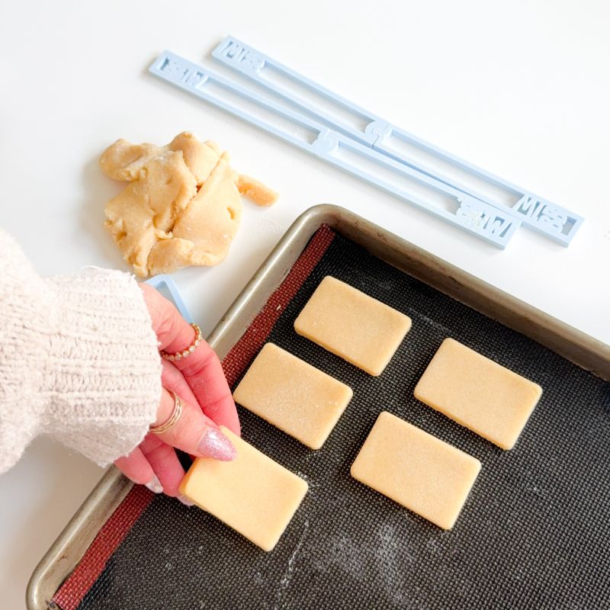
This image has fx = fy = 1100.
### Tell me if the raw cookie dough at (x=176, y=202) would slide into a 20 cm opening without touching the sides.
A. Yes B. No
A

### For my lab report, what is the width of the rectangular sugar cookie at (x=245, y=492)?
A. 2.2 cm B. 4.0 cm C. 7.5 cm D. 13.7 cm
B

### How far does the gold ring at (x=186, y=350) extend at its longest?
2.1 cm

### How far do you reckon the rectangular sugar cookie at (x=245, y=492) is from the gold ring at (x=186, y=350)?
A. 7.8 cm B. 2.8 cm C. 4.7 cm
A

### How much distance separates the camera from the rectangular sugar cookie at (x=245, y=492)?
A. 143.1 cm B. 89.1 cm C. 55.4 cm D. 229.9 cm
C

